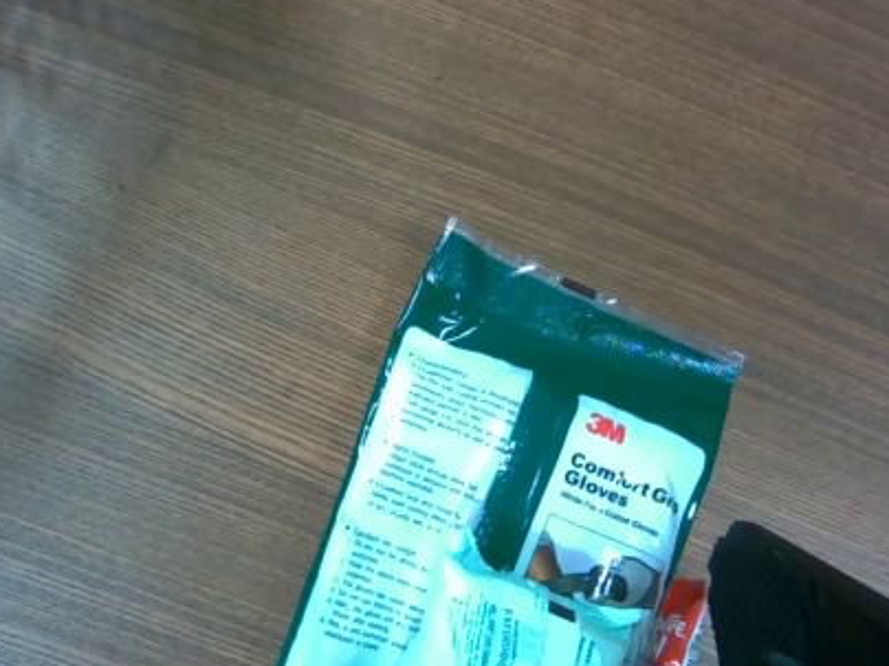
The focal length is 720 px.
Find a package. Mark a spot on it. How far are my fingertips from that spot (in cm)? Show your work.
Where the fingertips would meet: at (334, 569), depth ≈ 9.5 cm
Package: at (542, 434), depth ≈ 26.9 cm
Forward = object depth − fingertip depth = 26.9 − 9.5 = 17.4 cm
Right of the fingertips ≈ 7.6 cm
Down from the fingertips ≈ 1.0 cm
Distance = √(forward² + right² + down²) = √(17.4² + 7.6² + 1.0²) = 19.0 cm
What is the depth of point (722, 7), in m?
0.326
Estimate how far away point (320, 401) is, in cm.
27.9
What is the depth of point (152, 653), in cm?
25.8
